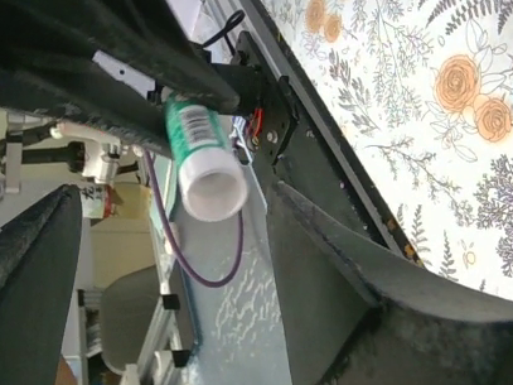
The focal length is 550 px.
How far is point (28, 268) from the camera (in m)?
0.093
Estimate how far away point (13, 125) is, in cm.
100.3
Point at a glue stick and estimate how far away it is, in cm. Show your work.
Location: (209, 169)
Edge pixels: (175, 162), (229, 149)
Apparent size = sqrt((229 - 175)**2 + (162 - 149)**2) = 56 px
Physical size ~ 1.8 cm
Depth = focal length * physical size / apparent size = 550 * 1.8 / 56 = 17.7 cm
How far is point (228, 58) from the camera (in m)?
0.797
